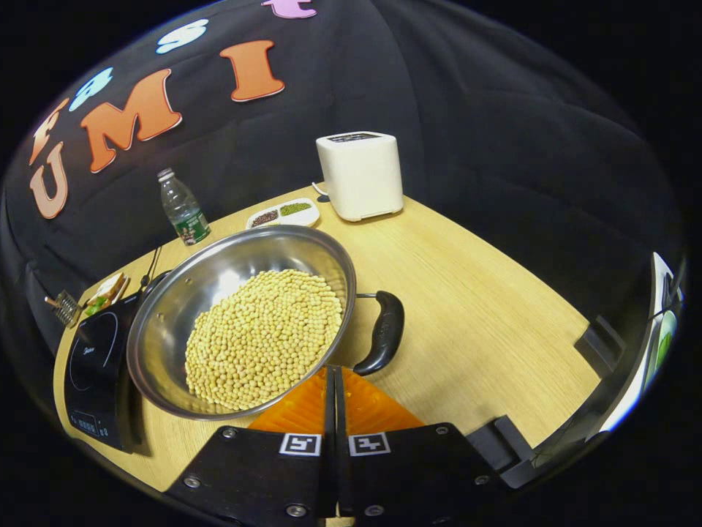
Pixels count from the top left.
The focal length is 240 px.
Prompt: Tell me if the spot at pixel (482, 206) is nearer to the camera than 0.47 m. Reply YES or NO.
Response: NO.

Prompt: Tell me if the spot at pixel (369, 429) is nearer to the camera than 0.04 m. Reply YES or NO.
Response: NO.

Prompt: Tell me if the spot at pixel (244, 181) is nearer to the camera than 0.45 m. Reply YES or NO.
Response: NO.

